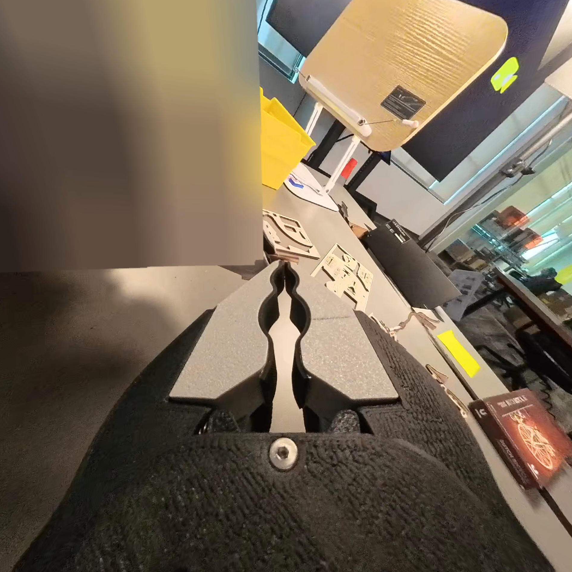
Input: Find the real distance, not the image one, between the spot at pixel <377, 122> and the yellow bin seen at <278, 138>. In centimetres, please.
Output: From the spot at pixel <377, 122> to the yellow bin seen at <278, 138> it is 20.1 cm.
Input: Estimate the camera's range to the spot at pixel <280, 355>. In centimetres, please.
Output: Along the camera's viewing axis, the spot at pixel <280, 355> is 20.8 cm out.
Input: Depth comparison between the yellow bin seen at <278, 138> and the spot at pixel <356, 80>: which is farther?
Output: Of the yellow bin seen at <278, 138> and the spot at pixel <356, 80>, the one farther from the camera is the spot at pixel <356, 80>.
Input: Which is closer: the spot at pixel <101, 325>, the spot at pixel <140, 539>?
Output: Between the spot at pixel <140, 539> and the spot at pixel <101, 325>, the nearer to the camera turns out to be the spot at pixel <140, 539>.
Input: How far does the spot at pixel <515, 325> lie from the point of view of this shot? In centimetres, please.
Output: As far as I can tell, the spot at pixel <515, 325> is 392.2 cm from the camera.
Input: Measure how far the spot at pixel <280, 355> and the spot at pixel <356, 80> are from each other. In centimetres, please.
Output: As the crow flies, the spot at pixel <280, 355> to the spot at pixel <356, 80> is 55.4 cm.
